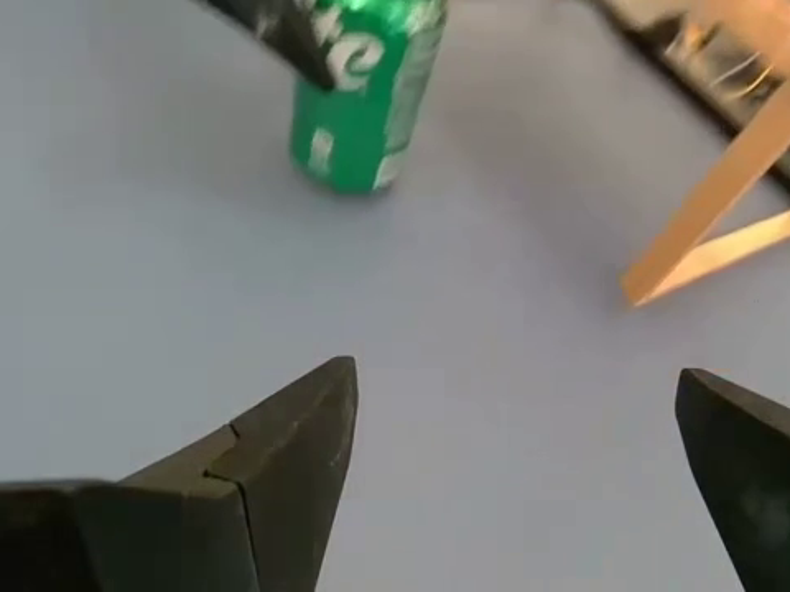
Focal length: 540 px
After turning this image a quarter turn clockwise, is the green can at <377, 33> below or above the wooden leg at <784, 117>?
above

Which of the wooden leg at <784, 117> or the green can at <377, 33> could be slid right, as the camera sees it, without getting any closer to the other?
the wooden leg

